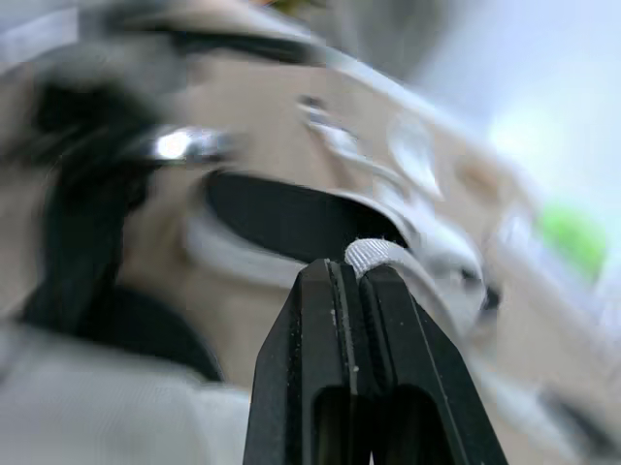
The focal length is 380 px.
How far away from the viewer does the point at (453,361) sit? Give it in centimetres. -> 6.5 cm
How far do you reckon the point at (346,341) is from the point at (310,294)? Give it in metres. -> 0.014 m
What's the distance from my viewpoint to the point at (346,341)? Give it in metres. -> 0.064 m
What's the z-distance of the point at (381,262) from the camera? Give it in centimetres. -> 10.8 cm
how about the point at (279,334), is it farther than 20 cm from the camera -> no
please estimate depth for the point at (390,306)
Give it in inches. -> 2.7 in
